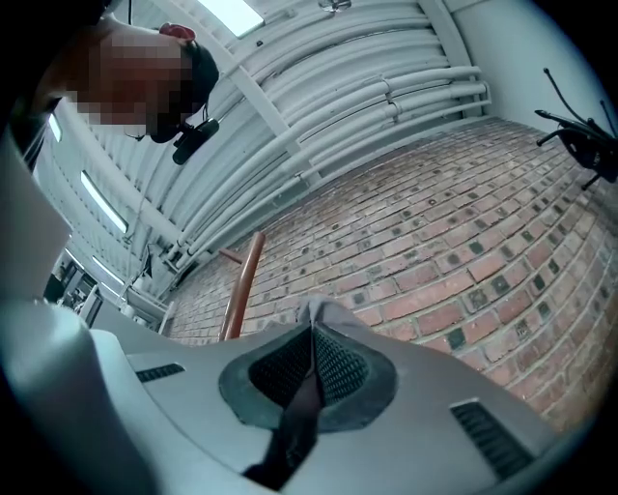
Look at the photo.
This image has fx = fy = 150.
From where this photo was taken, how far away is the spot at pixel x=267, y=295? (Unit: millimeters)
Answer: 600 millimeters.
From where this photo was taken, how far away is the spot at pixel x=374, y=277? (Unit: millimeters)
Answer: 397 millimeters.
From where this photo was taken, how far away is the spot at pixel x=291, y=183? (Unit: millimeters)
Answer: 1008 millimeters.
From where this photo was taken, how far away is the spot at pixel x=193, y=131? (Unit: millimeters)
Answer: 137 millimeters.
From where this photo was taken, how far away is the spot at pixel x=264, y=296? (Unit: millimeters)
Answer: 608 millimeters.
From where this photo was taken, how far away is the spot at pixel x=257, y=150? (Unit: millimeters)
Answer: 1149 millimeters.
